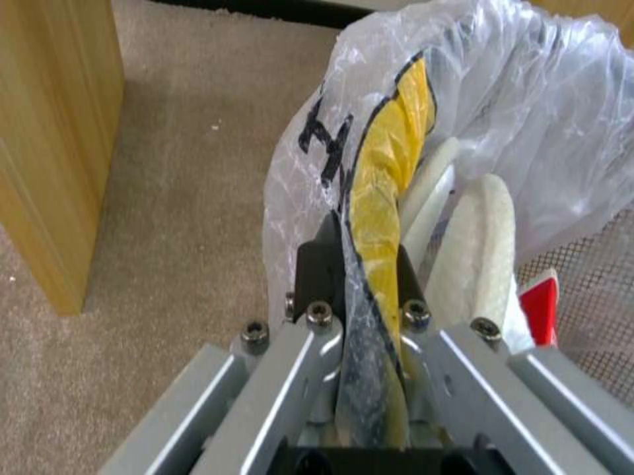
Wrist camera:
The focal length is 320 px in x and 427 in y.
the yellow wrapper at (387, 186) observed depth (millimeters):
117
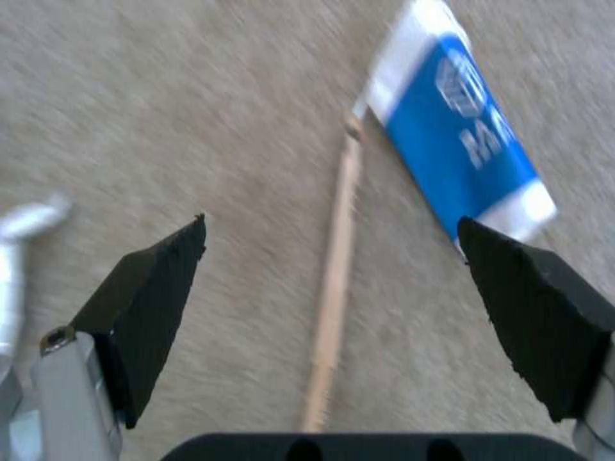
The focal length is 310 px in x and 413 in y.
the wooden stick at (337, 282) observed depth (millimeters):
213
